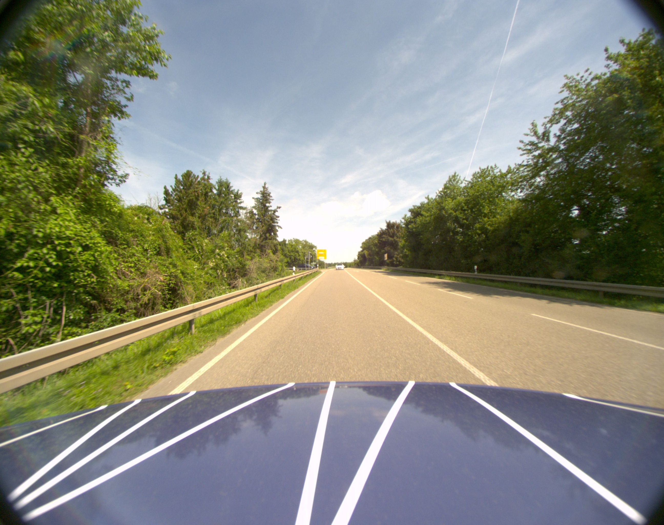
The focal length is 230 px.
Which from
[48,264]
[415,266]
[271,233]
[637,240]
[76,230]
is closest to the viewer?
[48,264]

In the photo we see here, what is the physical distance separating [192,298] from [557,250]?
2082cm

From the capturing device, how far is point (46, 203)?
500 centimetres

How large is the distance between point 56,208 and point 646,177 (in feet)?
68.1

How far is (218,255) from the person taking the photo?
14.4 m

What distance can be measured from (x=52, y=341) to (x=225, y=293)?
29.4ft

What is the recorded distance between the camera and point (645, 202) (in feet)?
31.4

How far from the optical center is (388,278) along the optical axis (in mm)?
22545

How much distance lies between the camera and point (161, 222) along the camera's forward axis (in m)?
11.1

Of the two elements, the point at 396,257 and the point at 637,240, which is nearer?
the point at 637,240

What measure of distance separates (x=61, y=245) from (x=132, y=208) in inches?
257

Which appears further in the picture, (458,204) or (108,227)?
(458,204)

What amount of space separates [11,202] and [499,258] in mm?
23154

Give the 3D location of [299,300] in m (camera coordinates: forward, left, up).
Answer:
(10.47, 1.52, -1.59)

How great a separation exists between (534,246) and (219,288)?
20200mm

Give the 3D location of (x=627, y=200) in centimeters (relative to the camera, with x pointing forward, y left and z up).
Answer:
(1087, -1372, 299)

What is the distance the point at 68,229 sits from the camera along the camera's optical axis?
4.95 metres

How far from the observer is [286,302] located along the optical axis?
33.6ft

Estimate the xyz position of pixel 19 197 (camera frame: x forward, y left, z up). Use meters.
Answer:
(4.35, 5.87, 1.27)

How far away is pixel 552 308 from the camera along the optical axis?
8.21 metres

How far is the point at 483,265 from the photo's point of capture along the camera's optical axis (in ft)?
66.6

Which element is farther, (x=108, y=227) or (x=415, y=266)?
(x=415, y=266)

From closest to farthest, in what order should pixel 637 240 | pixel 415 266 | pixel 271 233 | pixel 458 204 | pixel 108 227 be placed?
pixel 108 227, pixel 637 240, pixel 458 204, pixel 271 233, pixel 415 266
